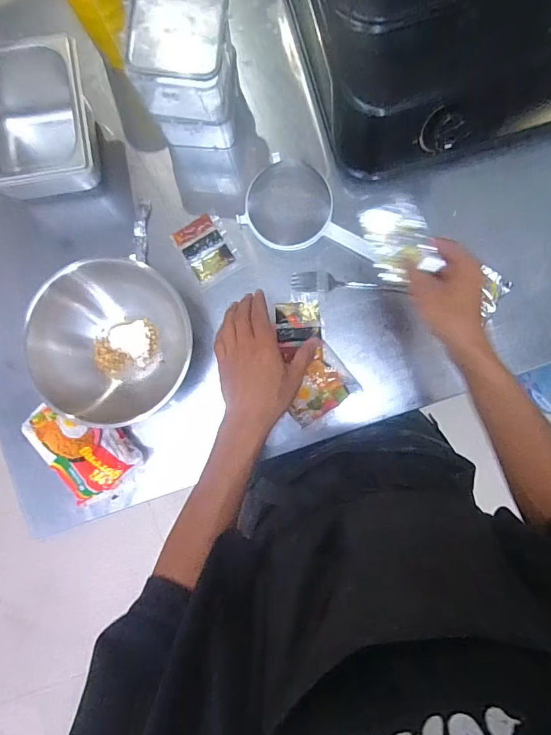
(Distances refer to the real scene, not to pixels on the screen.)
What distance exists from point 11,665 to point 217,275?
1.818 metres

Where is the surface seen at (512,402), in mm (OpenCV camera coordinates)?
(220, 32, 382)

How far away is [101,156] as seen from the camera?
23.02 inches

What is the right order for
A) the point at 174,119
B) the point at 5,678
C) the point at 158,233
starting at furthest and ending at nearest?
1. the point at 5,678
2. the point at 158,233
3. the point at 174,119

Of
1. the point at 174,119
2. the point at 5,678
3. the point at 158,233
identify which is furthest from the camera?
the point at 5,678

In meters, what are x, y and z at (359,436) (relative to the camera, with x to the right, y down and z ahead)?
(0.103, 0.084, 0.506)

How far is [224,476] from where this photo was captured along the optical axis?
390 millimetres

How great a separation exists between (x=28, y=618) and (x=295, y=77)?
6.282 feet

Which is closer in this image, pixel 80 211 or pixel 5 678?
pixel 80 211

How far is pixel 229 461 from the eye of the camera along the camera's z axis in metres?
0.396

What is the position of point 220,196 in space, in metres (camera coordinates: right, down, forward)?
(-0.073, -0.231, 0.568)

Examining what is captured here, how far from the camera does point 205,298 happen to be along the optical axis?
0.567 metres

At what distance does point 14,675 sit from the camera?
5.159 ft

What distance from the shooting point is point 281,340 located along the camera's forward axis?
1.691ft

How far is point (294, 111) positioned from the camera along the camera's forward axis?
574 millimetres

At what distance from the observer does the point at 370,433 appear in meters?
0.511

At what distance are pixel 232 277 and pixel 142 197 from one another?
167 mm

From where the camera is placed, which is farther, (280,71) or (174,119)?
(280,71)

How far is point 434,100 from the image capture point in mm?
476

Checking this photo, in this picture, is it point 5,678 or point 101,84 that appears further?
point 5,678

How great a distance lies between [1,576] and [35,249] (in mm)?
1483

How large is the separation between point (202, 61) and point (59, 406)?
0.413 meters

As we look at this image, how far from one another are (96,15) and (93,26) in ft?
0.039
